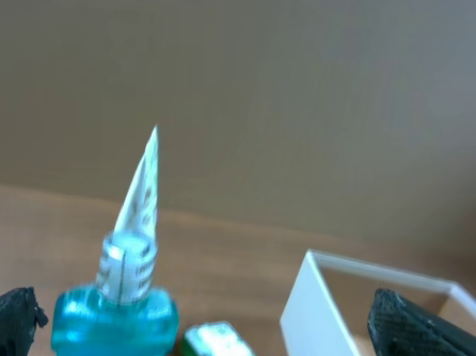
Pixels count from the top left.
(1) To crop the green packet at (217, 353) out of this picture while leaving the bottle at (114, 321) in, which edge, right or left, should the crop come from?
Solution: right
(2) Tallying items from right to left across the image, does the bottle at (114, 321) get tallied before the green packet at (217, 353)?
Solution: no
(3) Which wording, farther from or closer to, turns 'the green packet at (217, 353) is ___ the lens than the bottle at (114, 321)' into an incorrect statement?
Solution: closer to
